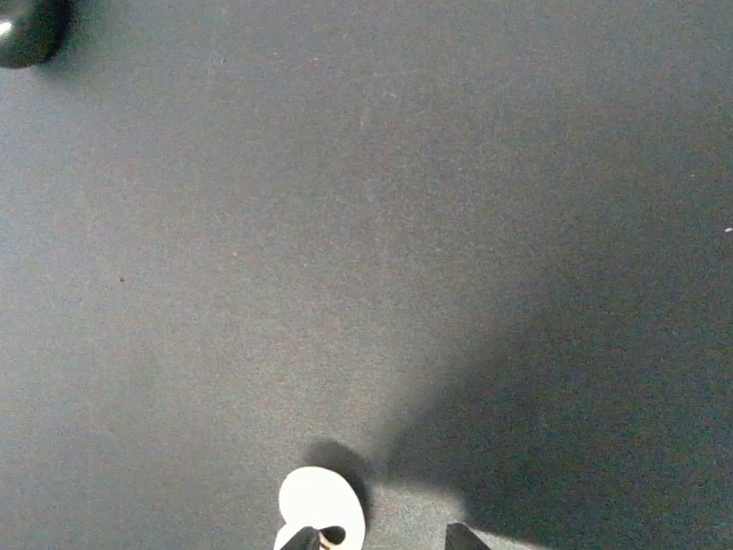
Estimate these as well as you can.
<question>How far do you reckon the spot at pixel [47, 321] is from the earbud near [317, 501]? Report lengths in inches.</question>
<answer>They're about 5.0 inches apart.</answer>
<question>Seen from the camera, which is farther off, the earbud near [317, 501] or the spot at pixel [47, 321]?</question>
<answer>The spot at pixel [47, 321] is the farther one.</answer>
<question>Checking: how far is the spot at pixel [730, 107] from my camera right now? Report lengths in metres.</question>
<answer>Estimated at 0.097 metres.</answer>
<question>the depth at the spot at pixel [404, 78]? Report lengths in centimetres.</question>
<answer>The camera is 12.7 centimetres from the spot at pixel [404, 78].</answer>
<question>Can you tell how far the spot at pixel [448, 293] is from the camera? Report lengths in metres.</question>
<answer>Roughly 0.120 metres.</answer>
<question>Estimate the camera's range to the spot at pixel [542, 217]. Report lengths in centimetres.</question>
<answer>Somewhere near 11.1 centimetres.</answer>
